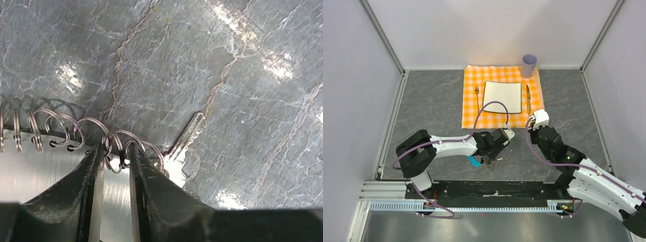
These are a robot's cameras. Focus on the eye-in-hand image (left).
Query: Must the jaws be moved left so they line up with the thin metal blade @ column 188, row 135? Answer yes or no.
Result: No
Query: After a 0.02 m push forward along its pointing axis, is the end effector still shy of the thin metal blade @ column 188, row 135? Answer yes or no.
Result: No
